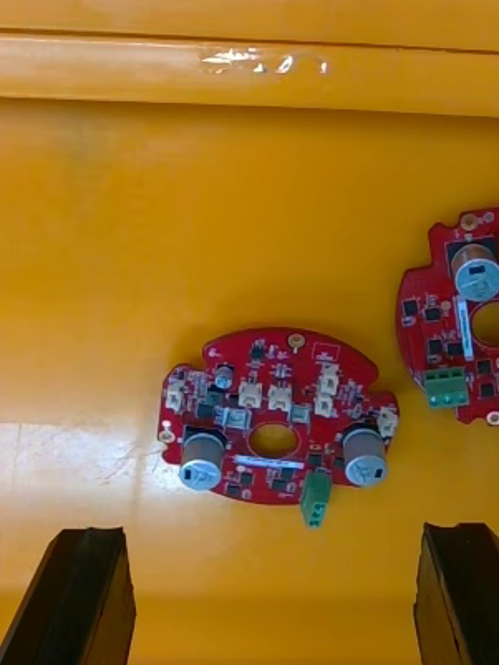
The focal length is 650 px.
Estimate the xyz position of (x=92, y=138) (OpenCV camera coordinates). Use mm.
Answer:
(-55, -67, 221)

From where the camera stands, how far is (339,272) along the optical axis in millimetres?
242

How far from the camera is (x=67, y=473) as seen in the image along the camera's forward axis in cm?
28.8

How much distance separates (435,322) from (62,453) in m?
0.162

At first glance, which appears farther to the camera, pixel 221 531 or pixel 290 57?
pixel 221 531

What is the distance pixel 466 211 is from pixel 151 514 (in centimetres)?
18.4

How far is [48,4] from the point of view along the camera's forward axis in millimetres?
144

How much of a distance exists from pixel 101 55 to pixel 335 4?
0.057 meters

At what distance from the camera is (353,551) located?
305mm

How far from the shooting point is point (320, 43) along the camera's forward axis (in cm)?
14.7

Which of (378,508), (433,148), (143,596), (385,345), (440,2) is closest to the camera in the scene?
(440,2)

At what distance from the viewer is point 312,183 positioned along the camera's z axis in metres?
0.226

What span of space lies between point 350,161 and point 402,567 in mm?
190

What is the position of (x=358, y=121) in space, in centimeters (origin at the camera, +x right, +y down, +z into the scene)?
(3.8, -7.2, 21.5)

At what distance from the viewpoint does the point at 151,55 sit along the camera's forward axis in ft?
0.487

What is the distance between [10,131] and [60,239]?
0.042 metres

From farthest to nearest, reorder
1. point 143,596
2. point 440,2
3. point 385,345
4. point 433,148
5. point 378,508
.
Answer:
point 143,596, point 378,508, point 385,345, point 433,148, point 440,2

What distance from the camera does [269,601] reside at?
0.321 m

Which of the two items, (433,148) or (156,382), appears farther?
(156,382)

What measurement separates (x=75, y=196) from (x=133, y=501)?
0.447 ft

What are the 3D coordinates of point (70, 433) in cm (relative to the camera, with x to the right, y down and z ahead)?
(-7.3, 4.0, 27.8)

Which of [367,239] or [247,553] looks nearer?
[367,239]

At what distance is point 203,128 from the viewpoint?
218 millimetres
